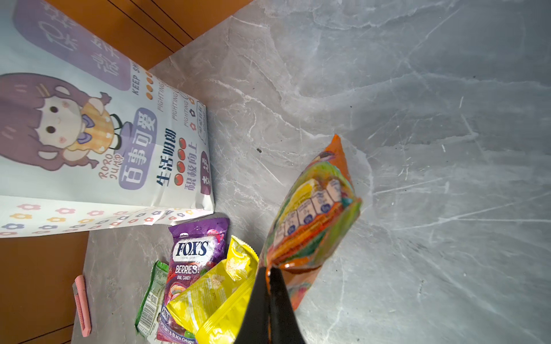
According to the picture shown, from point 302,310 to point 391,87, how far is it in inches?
10.83

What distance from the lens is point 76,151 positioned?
0.177 metres

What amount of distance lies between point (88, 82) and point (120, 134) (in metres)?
0.050

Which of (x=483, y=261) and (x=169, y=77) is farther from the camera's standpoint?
(x=169, y=77)

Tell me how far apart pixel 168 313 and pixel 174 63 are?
50.2 centimetres

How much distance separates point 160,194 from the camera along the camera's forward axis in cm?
24.6

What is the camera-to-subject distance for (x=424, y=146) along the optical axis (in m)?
0.205

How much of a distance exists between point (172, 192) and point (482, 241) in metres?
0.333

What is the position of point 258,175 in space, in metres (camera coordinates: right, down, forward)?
(-0.017, 0.012, 0.303)

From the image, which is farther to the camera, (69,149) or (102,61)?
(102,61)

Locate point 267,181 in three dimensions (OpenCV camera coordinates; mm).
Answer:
(-3, 21, 293)

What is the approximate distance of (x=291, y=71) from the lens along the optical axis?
30.8cm

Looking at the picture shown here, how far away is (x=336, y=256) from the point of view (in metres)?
0.227

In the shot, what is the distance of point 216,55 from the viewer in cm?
41.2

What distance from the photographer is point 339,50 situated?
27.4cm

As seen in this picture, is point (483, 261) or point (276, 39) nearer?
point (483, 261)

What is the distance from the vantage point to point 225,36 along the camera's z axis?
0.408 metres

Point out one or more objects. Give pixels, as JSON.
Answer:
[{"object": "orange packet", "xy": [313, 214]}]
